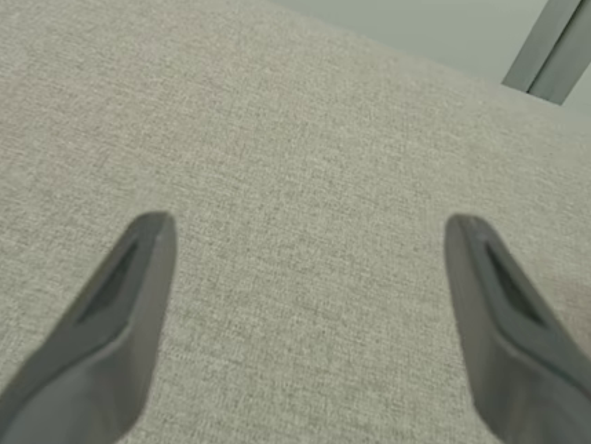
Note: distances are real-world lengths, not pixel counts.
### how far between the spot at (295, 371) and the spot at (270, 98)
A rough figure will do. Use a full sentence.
From the spot at (295, 371) to the spot at (270, 98) it is 15 cm.

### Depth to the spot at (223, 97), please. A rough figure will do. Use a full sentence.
The camera is separated from the spot at (223, 97) by 31 cm.

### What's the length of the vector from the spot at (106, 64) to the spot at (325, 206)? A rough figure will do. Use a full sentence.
Measured point to point, the spot at (106, 64) and the spot at (325, 206) are 12 cm apart.

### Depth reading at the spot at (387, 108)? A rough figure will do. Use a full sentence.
The camera sees the spot at (387, 108) at a depth of 35 cm.

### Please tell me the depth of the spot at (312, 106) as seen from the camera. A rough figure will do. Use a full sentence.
The spot at (312, 106) has a depth from the camera of 32 cm.

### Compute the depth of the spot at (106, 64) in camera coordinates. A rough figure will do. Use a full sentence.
The depth of the spot at (106, 64) is 30 cm.

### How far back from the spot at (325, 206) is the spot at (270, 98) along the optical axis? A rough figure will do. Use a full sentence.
The extra depth of the spot at (270, 98) over the spot at (325, 206) is 5 cm.

